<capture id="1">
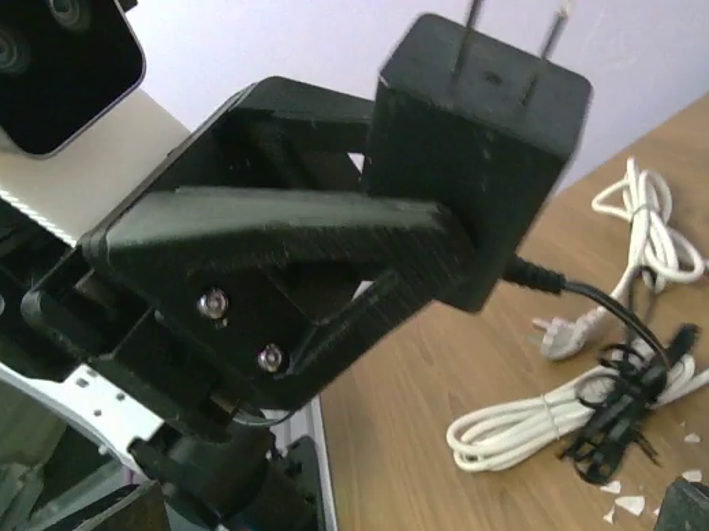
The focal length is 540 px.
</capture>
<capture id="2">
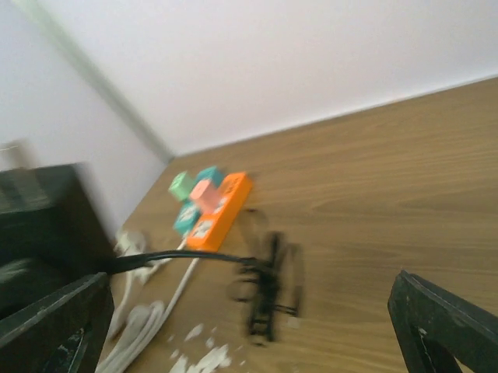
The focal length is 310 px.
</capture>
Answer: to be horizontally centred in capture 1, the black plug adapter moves left.
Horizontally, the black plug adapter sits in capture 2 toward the left.
